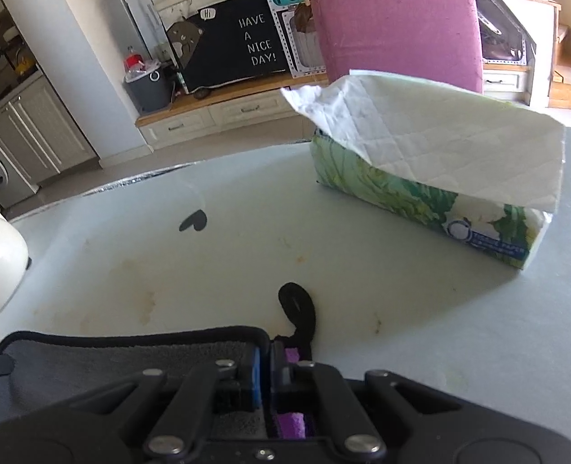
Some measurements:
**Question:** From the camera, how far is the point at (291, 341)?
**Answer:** 18.4 centimeters

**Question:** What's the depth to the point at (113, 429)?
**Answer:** 5.2 centimeters

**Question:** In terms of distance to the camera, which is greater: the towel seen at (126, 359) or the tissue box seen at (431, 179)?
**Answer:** the towel

